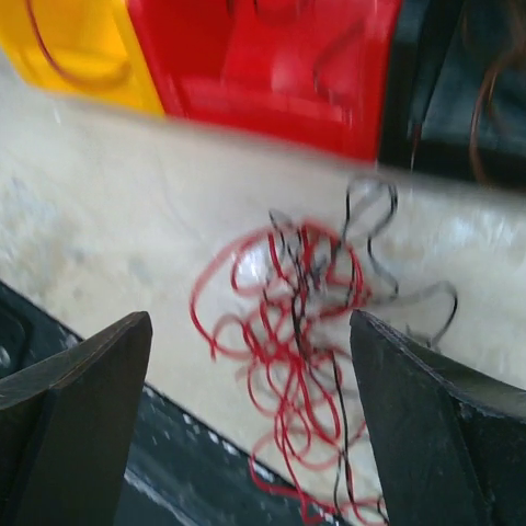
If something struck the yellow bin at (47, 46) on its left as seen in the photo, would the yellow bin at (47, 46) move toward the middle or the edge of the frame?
The middle.
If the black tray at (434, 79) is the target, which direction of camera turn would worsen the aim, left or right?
Left.
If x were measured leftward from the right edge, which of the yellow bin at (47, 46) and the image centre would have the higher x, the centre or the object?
The object.
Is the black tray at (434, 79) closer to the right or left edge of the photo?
Right.
